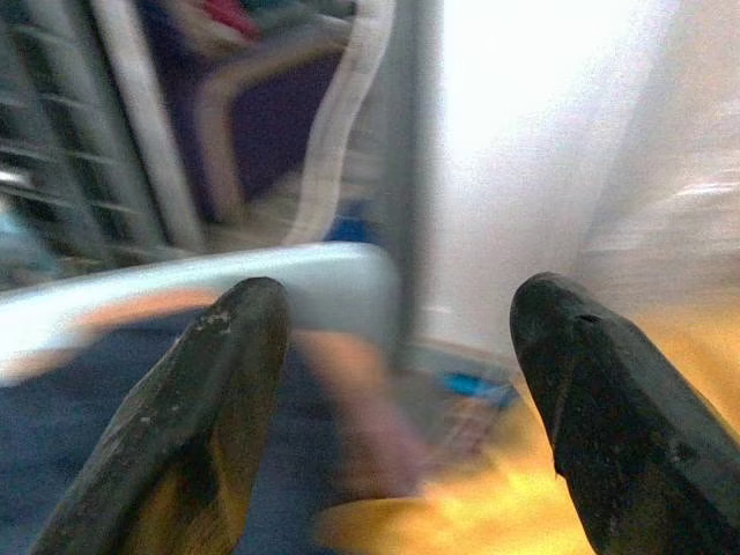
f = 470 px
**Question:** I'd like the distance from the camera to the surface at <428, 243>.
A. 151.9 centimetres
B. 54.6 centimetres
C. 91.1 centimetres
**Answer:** C

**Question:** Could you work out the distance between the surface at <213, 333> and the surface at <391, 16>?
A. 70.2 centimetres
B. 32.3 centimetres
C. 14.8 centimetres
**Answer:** A

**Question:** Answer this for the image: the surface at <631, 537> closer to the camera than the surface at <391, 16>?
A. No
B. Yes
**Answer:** B

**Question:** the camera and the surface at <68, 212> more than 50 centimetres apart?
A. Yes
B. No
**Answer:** A

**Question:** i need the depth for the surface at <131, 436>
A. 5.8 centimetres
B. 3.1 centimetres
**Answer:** A

